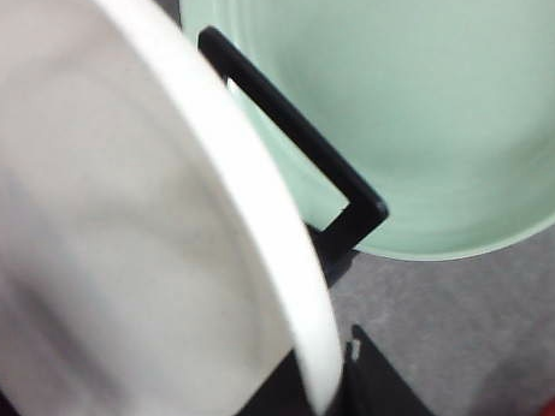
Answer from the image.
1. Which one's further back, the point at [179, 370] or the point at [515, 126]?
Between the point at [179, 370] and the point at [515, 126], the greater distance from the camera belongs to the point at [515, 126].
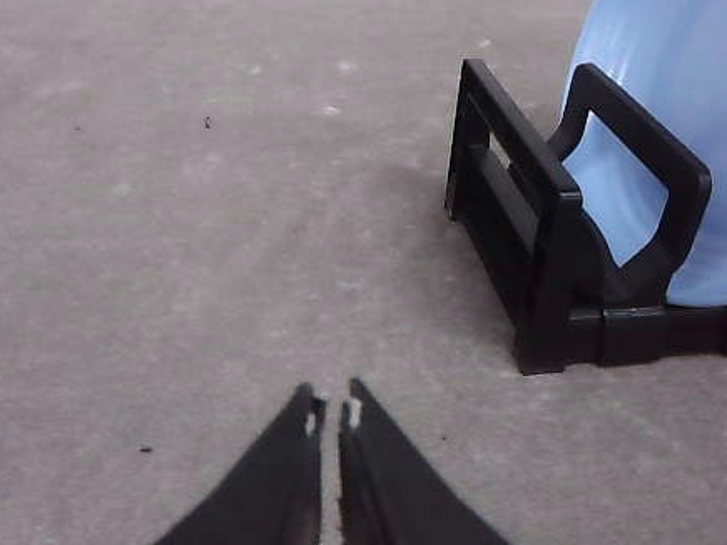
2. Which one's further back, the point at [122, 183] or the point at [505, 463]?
Between the point at [122, 183] and the point at [505, 463], the greater distance from the camera belongs to the point at [122, 183].
